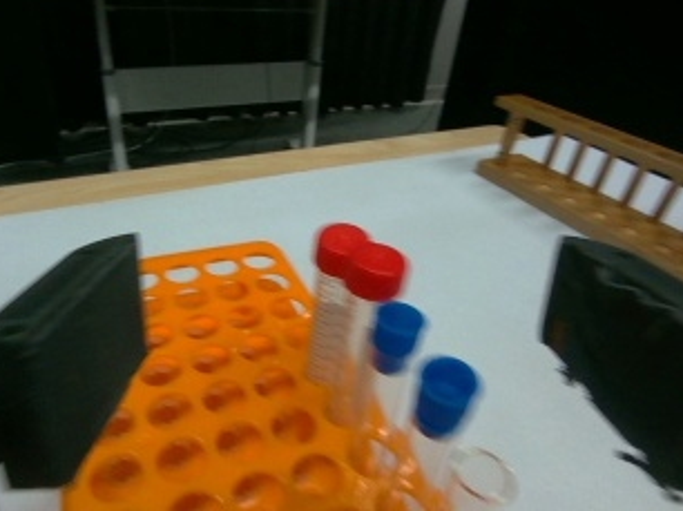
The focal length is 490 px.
What gripper opening do I need for the red cap at 380,264? Reply in plain English. Answer: The red cap at 380,264 measures 0.016 m across.
Compare the depth of the red cap at 380,264 and the wooden rack; which is closer to the camera? Reply in plain English. Answer: The nearer to the camera, of the red cap at 380,264 and the wooden rack, is the red cap.
